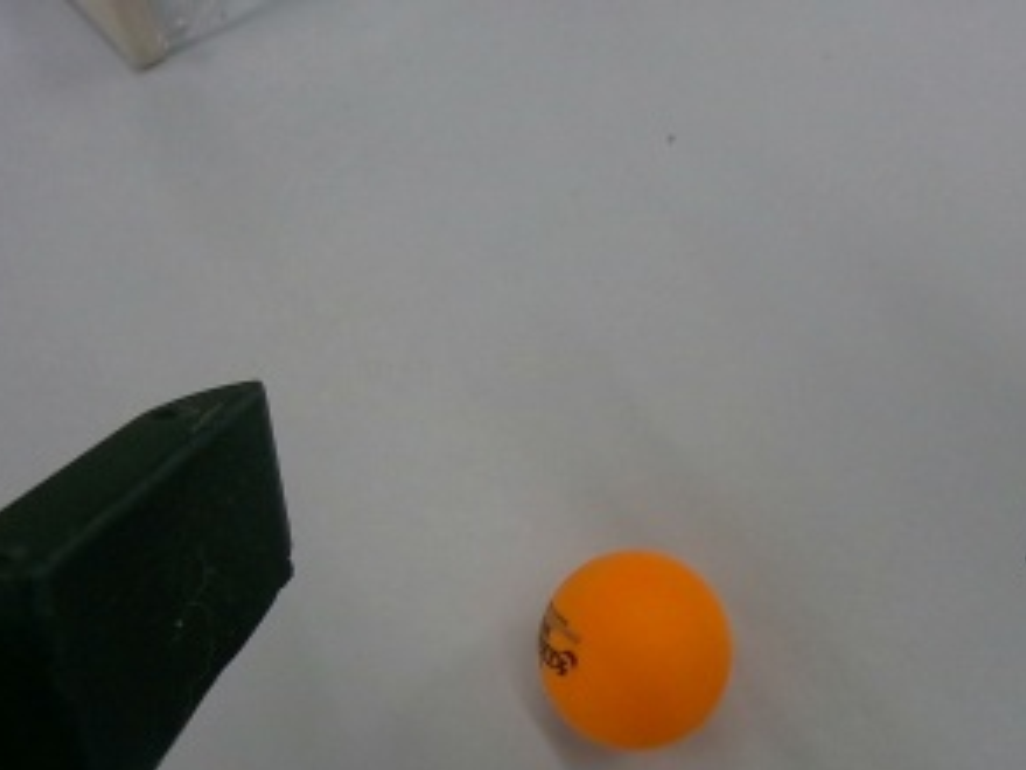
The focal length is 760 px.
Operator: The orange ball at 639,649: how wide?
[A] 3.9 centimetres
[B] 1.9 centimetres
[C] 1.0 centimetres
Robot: A
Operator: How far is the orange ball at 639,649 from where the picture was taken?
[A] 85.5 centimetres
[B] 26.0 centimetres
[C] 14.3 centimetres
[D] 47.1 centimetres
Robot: C
